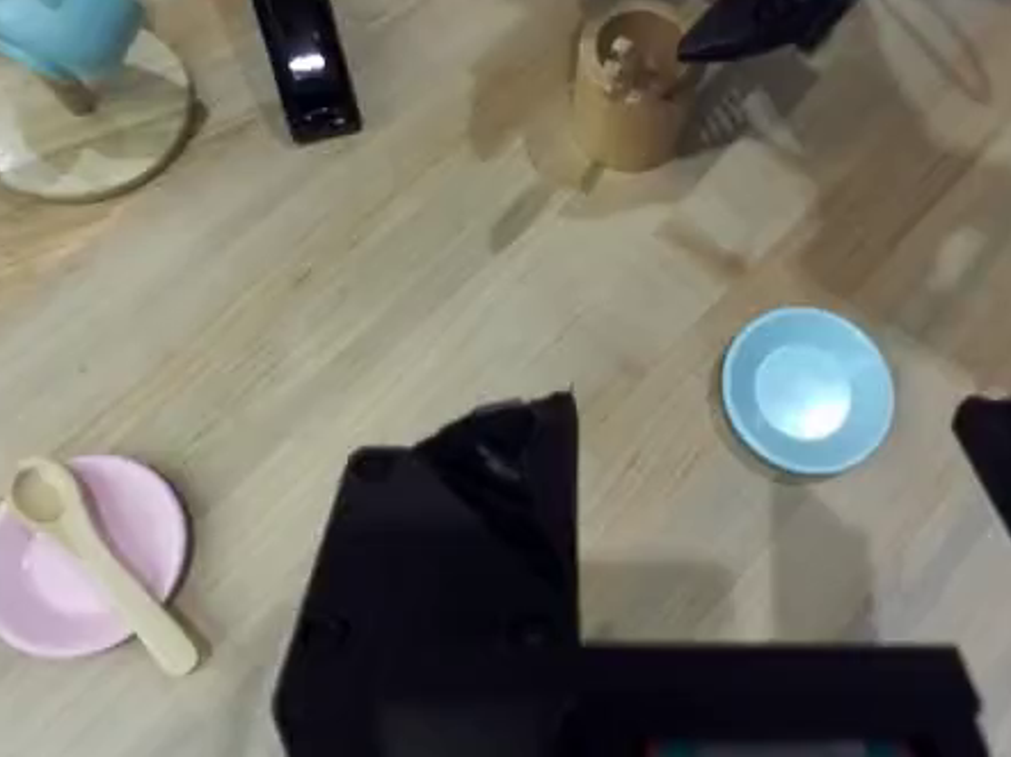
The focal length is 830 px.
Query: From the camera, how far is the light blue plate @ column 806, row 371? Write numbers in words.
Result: Fifteen inches.
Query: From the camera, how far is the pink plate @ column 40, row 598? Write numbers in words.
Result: Thirteen inches.
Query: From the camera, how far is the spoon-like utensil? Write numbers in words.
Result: Thirteen inches.
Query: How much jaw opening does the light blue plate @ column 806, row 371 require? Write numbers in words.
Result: Three inches.
